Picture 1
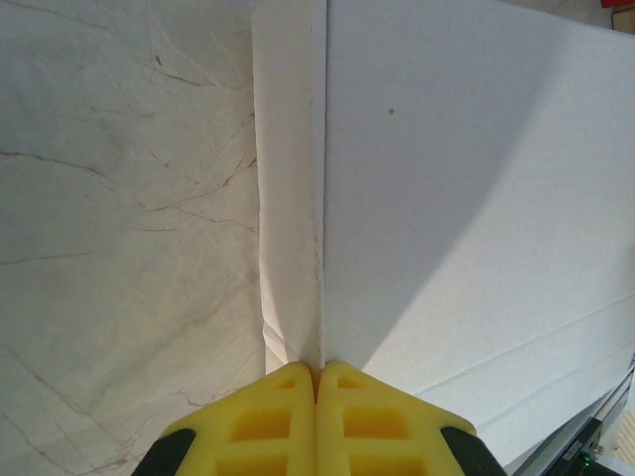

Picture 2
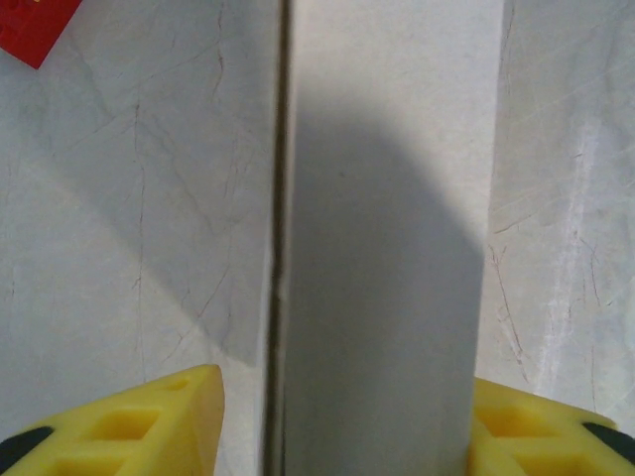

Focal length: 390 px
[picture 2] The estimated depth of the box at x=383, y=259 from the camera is 2.3 inches.
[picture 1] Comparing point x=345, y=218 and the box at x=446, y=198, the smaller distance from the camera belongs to point x=345, y=218.
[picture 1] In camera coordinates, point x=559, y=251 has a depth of 7.1 inches.
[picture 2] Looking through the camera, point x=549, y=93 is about 7.1 inches away.
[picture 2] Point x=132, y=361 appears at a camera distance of 8.1 inches.
